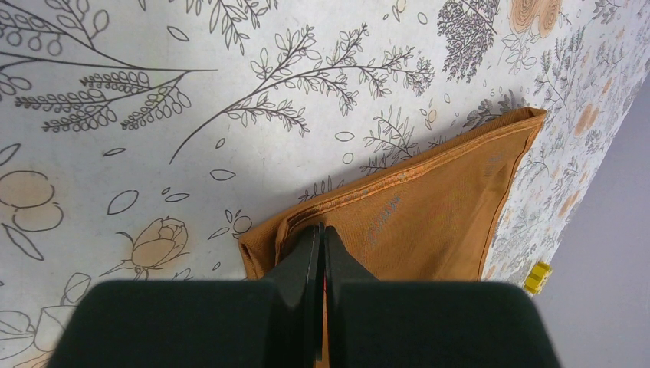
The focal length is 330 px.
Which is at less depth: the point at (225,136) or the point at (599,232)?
I'd say the point at (225,136).
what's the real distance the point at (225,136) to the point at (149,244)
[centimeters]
About 4.3 cm apart.
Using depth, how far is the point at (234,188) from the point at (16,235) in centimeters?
About 5.9 cm.
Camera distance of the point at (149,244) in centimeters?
The camera is 10.6 cm from the point at (149,244).
